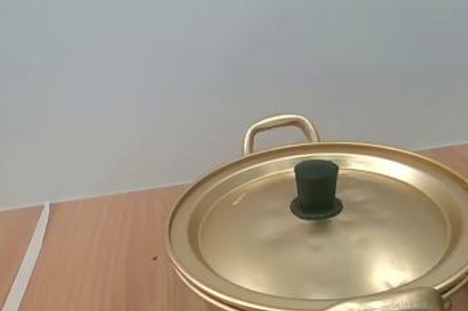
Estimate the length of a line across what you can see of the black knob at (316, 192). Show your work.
True size ≈ 3.2 cm
Edge pixels: (316, 160), (316, 219)
Size in pixels = 219 - 160 = 59 px
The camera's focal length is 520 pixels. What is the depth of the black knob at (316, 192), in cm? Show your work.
Depth = focal length * true size / size in pixels = 520 * 3.2 / 59 = 28.2 cm
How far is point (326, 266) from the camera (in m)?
0.245
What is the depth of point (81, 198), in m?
0.505
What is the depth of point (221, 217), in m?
0.300
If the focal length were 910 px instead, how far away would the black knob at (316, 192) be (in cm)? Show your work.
Depth = focal length * true size / size in pixels = 910 * 3.2 / 59 = 49.4 cm
